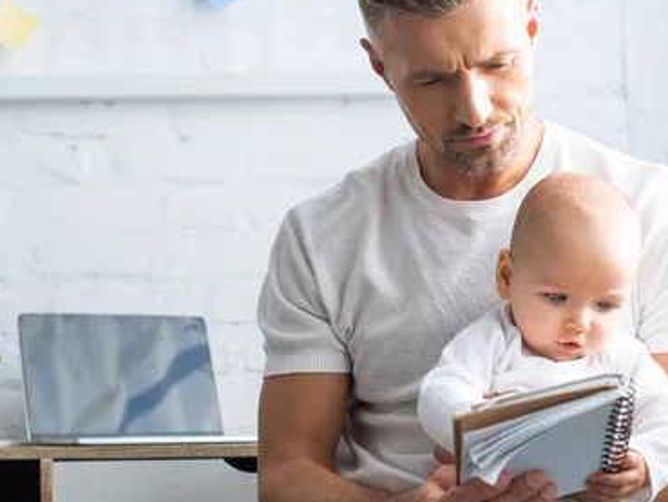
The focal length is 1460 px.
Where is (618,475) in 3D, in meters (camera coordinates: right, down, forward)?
(0.25, 0.20, 1.29)

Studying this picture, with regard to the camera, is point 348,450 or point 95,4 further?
point 95,4

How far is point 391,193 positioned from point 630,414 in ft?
2.03

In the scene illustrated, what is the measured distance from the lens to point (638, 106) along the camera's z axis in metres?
2.78

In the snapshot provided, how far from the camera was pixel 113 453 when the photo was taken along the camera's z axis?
2.31 meters

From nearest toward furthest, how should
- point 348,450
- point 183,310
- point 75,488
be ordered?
point 348,450
point 75,488
point 183,310

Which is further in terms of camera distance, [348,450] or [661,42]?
[661,42]

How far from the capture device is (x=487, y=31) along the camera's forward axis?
5.22ft

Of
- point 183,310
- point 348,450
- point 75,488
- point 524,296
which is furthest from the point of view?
point 183,310

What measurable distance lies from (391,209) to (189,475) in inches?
29.9

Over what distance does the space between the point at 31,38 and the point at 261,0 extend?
1.43 feet

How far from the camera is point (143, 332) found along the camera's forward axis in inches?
101

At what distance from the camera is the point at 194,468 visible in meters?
2.34

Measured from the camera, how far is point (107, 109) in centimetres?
276

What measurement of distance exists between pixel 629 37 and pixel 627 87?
10cm

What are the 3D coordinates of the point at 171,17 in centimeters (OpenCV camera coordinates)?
(-31, -44, 277)

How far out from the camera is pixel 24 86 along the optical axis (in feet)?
8.97

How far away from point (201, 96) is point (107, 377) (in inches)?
22.7

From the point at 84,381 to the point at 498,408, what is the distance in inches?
56.3

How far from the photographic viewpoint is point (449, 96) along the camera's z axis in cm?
162

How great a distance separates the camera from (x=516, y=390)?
4.67 feet

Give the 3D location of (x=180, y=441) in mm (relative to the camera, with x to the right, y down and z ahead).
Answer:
(-248, 306, 2379)

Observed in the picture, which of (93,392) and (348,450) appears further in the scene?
(93,392)
